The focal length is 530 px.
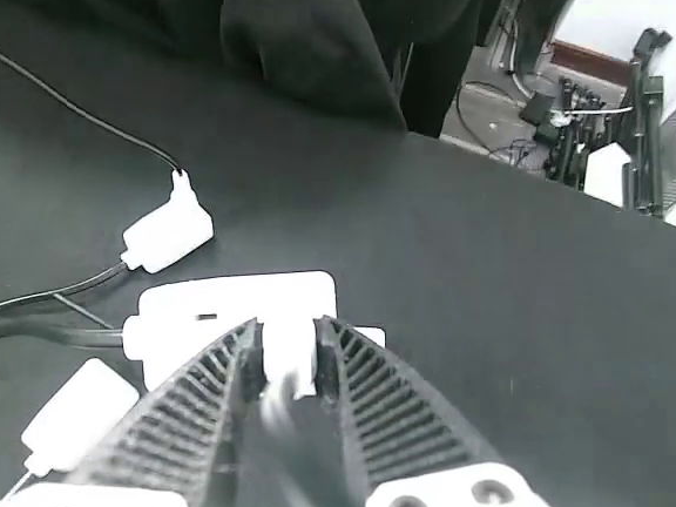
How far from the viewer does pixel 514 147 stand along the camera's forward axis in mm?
1337

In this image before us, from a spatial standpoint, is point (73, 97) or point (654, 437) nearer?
point (654, 437)

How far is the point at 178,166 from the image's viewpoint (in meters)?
0.351

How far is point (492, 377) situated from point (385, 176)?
14.9 cm

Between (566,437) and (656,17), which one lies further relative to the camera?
(656,17)

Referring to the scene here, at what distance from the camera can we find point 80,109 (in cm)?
36.1

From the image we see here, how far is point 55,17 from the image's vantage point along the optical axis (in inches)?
15.70

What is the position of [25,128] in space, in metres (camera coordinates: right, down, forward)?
(-0.208, -0.083, 0.348)

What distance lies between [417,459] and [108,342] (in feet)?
0.820

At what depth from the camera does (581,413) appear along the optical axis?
31.4 centimetres

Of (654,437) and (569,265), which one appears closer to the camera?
(654,437)

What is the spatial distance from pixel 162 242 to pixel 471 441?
0.260 meters

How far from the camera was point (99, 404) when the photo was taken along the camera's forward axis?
26.4 cm

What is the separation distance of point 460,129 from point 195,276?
1.144 metres

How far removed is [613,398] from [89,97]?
389mm

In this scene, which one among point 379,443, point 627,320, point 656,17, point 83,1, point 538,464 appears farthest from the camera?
point 656,17

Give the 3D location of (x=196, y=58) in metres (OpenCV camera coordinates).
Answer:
(-0.107, -0.148, 0.398)

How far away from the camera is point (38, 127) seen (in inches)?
13.78

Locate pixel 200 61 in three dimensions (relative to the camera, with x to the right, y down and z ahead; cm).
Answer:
(-10.4, -14.4, 39.7)

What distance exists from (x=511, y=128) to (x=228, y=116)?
3.733ft

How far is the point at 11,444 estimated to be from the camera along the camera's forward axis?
263 millimetres

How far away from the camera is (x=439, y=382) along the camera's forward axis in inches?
12.21

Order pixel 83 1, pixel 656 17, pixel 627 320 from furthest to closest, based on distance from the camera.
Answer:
pixel 656 17, pixel 83 1, pixel 627 320
